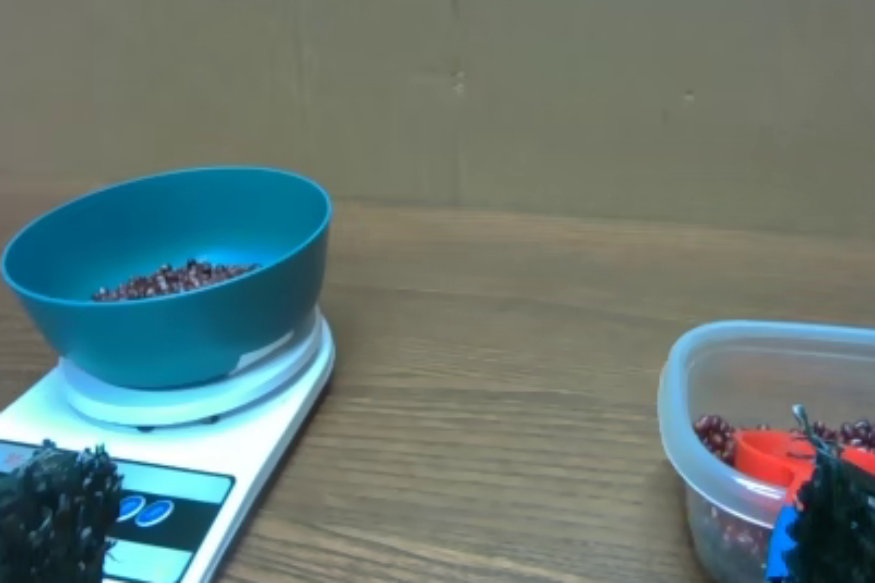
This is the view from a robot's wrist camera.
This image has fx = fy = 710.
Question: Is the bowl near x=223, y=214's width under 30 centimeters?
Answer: yes

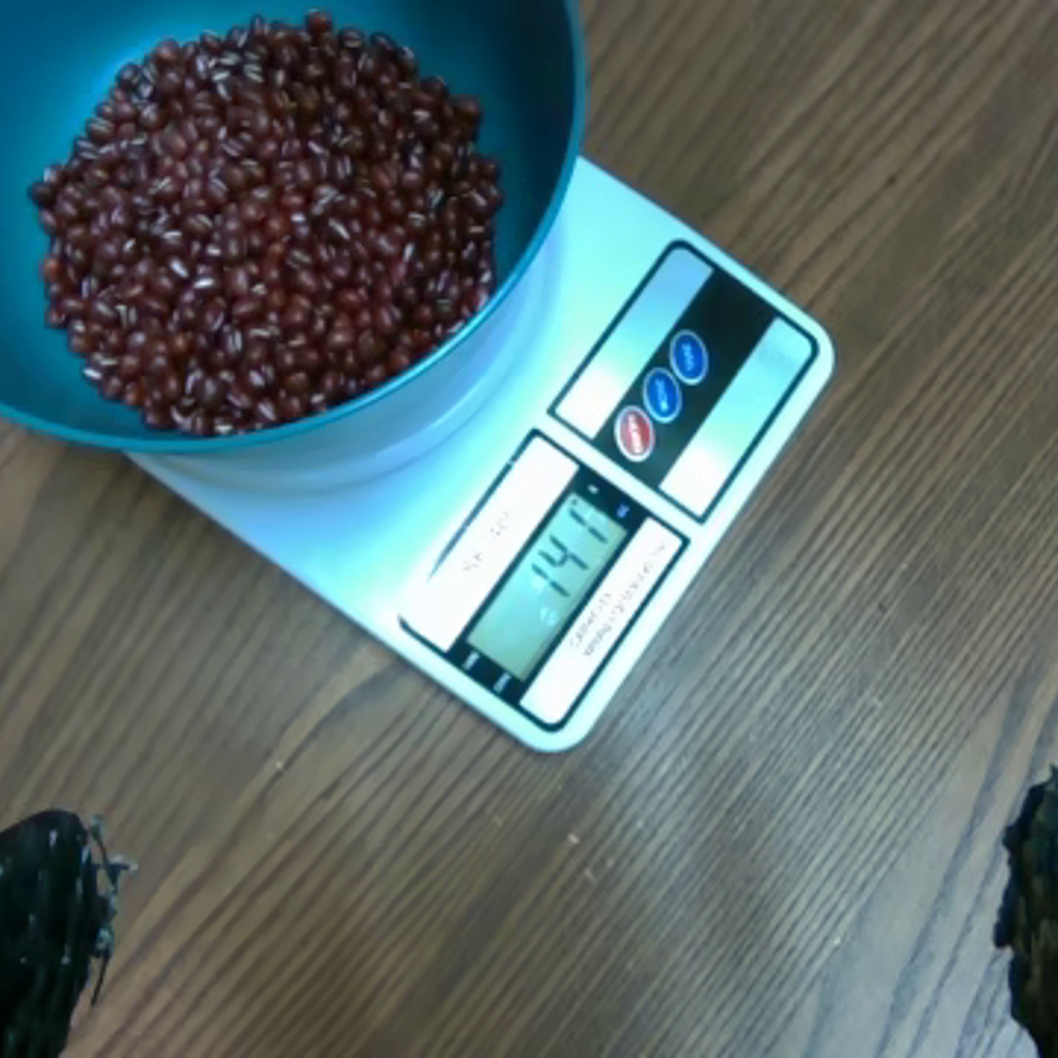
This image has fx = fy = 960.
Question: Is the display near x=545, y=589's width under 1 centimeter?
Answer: no

